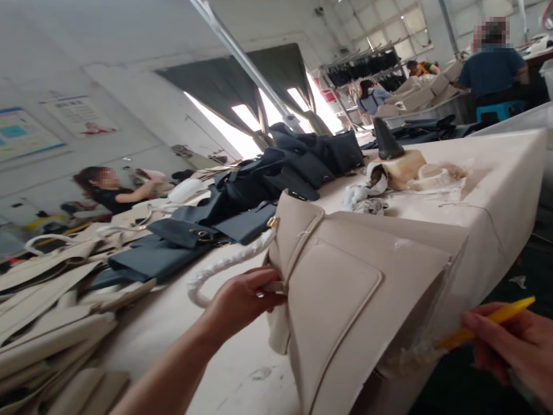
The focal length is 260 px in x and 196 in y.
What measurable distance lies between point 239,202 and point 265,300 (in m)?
0.781

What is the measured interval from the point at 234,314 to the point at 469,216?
0.409 m

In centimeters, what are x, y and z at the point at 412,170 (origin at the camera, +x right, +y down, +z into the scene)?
(32.5, -11.9, 56.1)

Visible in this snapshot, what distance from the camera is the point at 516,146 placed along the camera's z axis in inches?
19.56

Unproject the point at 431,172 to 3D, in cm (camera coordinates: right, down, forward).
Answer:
(35.8, -11.1, 52.8)

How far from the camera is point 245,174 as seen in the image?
3.377 ft

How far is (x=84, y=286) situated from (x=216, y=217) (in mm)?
474

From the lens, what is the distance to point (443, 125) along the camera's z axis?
1115 mm

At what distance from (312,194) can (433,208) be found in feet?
1.687

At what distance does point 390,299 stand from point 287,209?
0.210m

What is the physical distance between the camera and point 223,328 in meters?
0.324

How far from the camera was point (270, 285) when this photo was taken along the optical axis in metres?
0.360

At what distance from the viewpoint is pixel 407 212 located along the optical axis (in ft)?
1.675

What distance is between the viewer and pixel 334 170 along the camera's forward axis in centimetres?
105.9

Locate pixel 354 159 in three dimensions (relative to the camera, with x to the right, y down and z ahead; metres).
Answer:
(0.296, -0.252, 0.963)

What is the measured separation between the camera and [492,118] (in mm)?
2000

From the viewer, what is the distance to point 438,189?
515 millimetres
